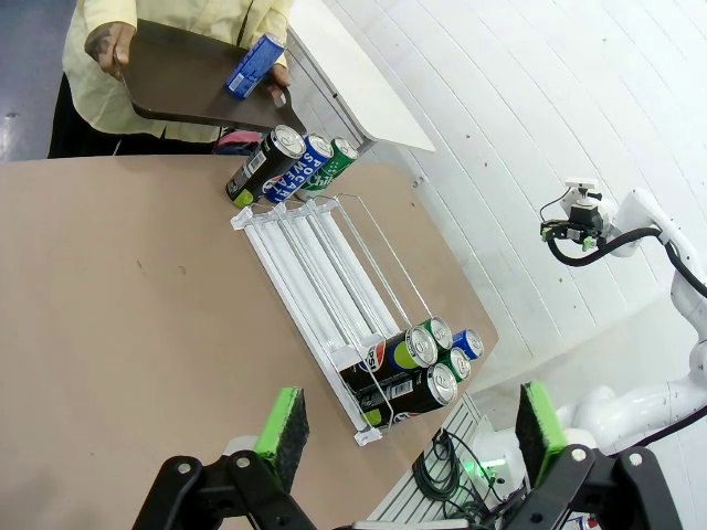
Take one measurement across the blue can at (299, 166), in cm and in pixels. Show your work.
True size ≈ 13.3 cm
Edges: (268, 198), (326, 139)
Apparent size = √((326 - 268)² + (198 - 139)²) = 83 px
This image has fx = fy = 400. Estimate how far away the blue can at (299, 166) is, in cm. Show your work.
Distance = focal length · true size / apparent size = 400 · 13.3 / 83 = 64.1 cm
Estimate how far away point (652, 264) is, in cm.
148.8
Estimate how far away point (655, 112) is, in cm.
136.5
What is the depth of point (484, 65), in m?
1.768
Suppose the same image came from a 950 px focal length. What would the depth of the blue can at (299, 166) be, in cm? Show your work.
Distance = focal length · true size / apparent size = 950 · 13.3 / 83 = 152.2 cm
